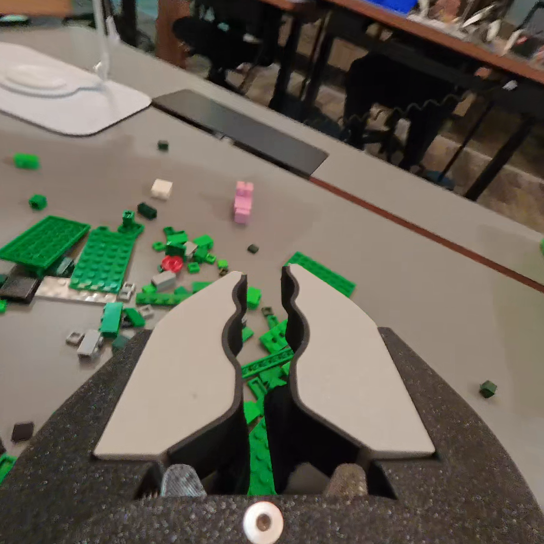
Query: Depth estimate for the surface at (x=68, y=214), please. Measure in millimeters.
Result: 277 mm.
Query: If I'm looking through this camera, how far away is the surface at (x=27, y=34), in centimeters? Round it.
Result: 54 cm.
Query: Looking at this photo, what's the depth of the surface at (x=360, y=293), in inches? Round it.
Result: 12 in.
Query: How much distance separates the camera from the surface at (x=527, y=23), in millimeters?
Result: 2022 mm.
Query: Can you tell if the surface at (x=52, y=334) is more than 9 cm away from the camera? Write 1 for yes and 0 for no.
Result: 1
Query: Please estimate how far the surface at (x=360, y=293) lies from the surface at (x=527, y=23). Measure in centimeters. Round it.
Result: 262 cm.
